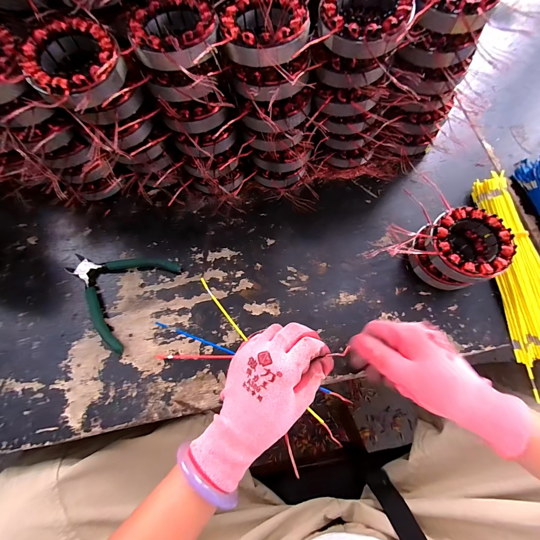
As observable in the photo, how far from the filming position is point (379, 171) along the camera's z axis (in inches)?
16.42

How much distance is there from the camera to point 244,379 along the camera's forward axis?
25.6 centimetres

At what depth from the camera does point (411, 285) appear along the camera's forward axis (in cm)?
35.9

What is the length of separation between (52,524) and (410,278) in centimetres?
48.2

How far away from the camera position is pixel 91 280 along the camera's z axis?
36.9cm

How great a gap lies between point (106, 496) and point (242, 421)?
0.703 ft

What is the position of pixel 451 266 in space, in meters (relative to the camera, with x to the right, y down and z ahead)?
(0.203, -0.003, 0.306)

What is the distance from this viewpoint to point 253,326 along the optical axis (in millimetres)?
347

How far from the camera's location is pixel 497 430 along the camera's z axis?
0.216 metres

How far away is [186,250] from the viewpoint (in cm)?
38.7

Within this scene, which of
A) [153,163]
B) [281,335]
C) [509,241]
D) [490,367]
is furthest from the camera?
[490,367]

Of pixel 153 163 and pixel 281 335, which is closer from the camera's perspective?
pixel 281 335

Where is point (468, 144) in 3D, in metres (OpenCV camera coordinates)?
(0.305, -0.193, 0.422)

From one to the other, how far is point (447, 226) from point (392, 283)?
0.093m

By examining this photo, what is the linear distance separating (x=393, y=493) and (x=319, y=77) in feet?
1.748

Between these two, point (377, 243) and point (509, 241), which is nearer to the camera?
point (509, 241)

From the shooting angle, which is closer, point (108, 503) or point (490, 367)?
point (108, 503)

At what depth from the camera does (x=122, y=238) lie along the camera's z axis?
0.403m

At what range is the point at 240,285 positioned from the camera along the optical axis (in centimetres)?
36.8

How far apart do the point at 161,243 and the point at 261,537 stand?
15.61 inches

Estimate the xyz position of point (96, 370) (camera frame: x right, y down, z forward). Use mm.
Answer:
(-210, 122, 333)

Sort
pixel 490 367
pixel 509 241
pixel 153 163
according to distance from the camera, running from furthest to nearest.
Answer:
pixel 490 367
pixel 153 163
pixel 509 241

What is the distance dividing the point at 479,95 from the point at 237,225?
1.483ft
